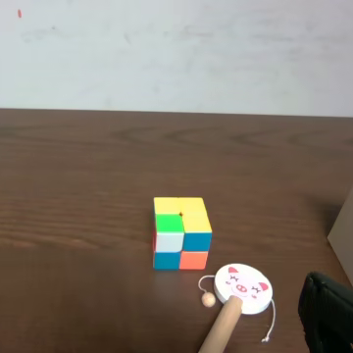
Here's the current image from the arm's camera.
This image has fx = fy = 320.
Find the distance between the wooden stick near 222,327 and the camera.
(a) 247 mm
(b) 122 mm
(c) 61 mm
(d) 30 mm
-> a
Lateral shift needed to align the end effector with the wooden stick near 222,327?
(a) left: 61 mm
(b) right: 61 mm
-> b
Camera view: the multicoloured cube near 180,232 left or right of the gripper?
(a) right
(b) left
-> a
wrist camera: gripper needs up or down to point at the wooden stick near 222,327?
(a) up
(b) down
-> b
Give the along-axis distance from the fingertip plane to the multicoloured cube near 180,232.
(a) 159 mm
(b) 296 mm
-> a
